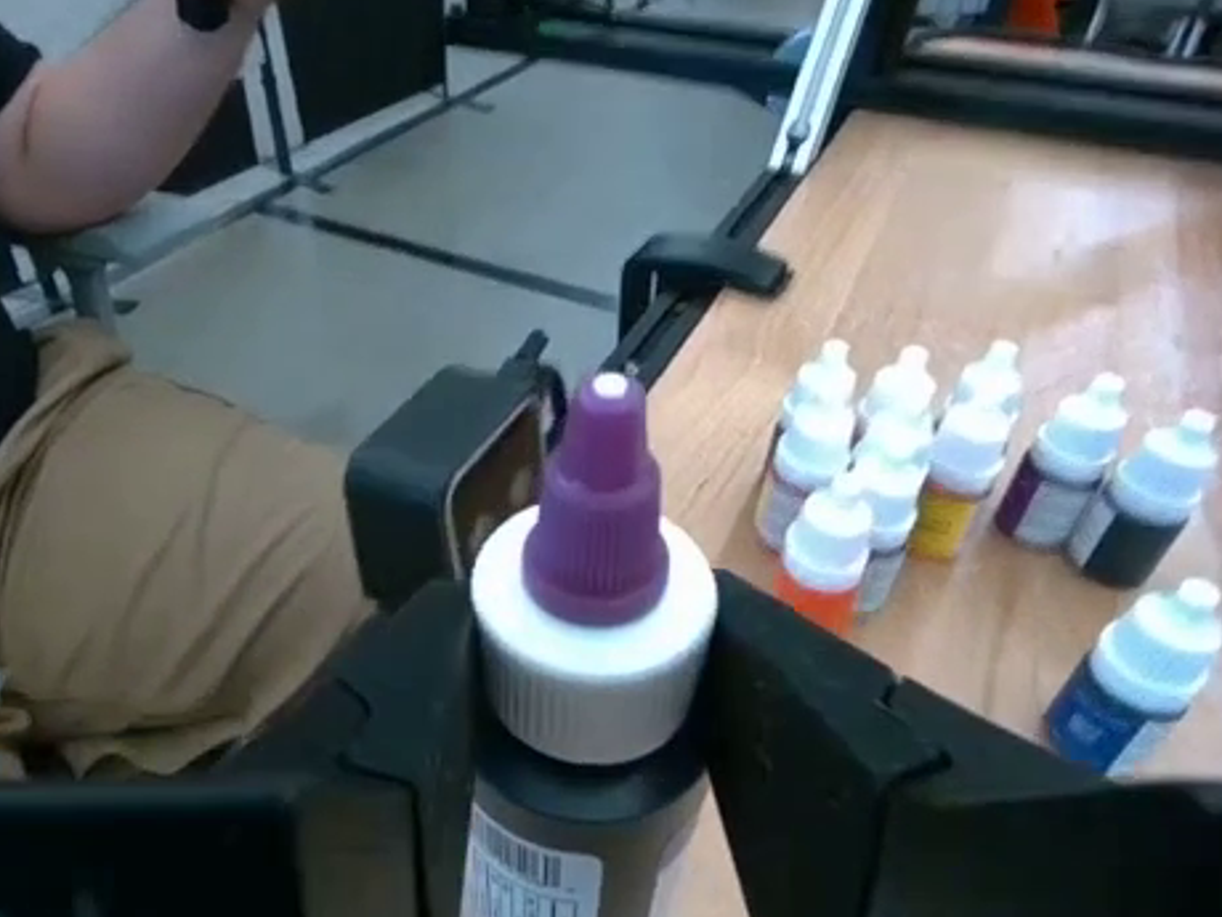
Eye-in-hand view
Would a block dropped immediately to the image-left of the purple-tipped bottle at (593, 583) crowd the space between the purple-tipped bottle at (593, 583) and the white cap at (824, 554)? Format: JSON
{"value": "no"}
After the purple-tipped bottle at (593, 583) and the white cap at (824, 554) trade places, the purple-tipped bottle at (593, 583) ends up on which side of where it started in the image, left or right? Format: JSON
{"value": "right"}
